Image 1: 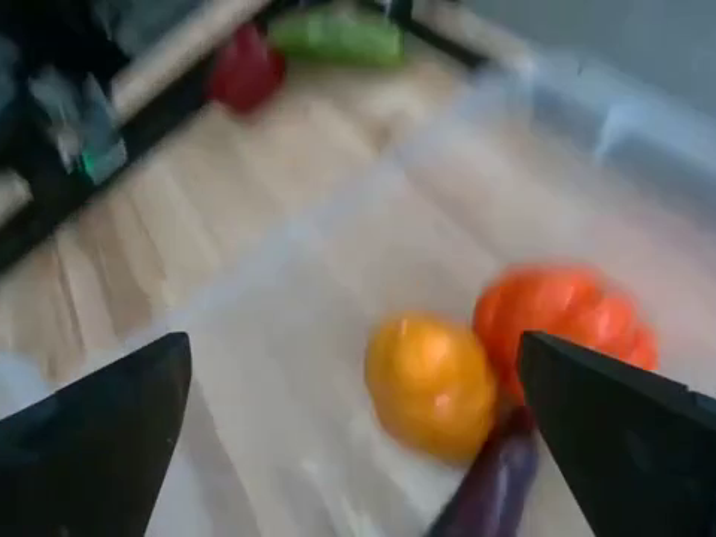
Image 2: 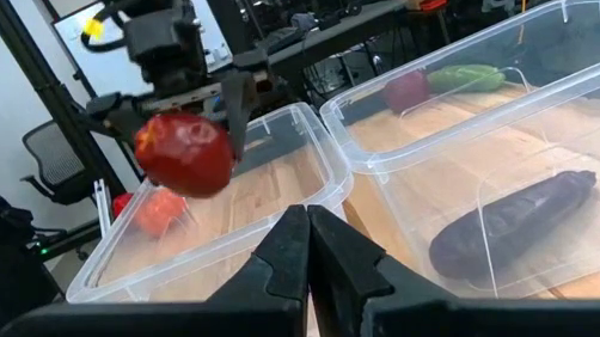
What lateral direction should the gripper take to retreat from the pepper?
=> right
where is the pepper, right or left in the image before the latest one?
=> right
